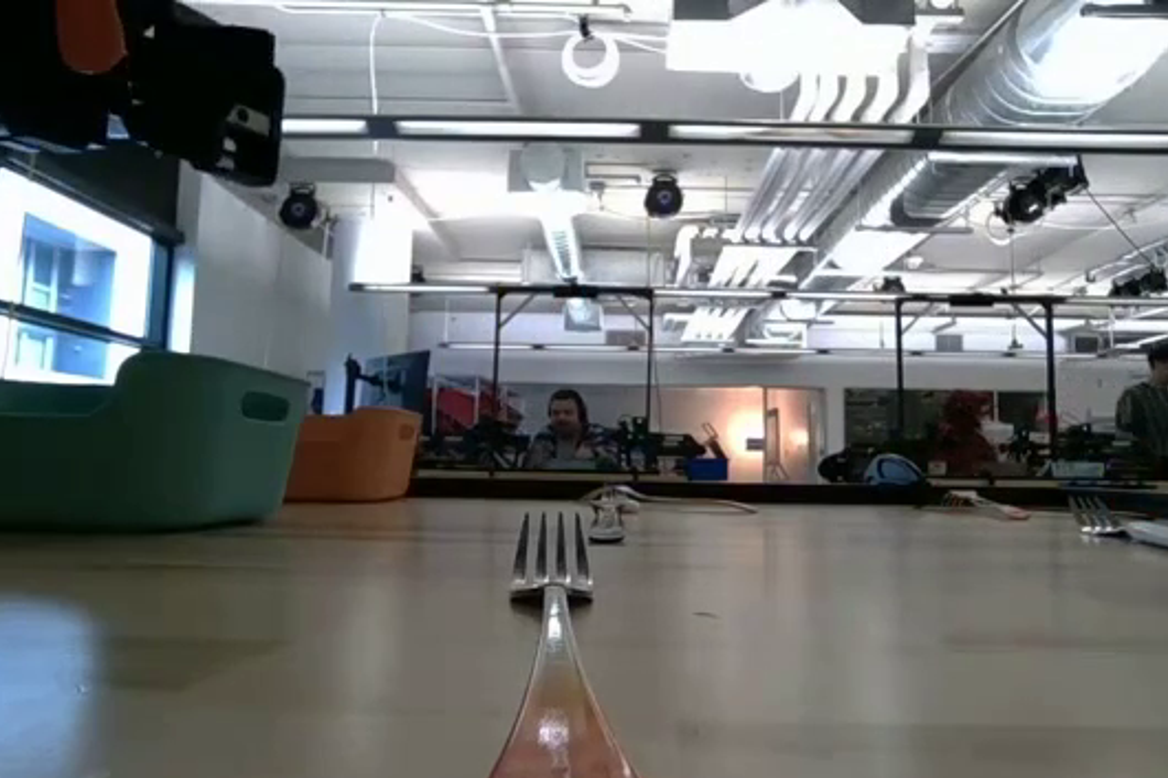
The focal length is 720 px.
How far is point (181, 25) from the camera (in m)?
0.26
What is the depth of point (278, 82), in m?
0.33
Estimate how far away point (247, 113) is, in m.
0.32
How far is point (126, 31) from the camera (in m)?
0.21
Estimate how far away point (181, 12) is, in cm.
27.4
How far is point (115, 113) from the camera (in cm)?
27.8
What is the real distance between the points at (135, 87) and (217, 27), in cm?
5.5
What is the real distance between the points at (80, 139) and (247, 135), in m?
0.07
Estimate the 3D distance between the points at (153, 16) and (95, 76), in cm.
10.0
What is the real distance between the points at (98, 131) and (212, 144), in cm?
4.0
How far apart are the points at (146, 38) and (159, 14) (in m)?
0.10
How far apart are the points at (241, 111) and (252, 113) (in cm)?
0.6
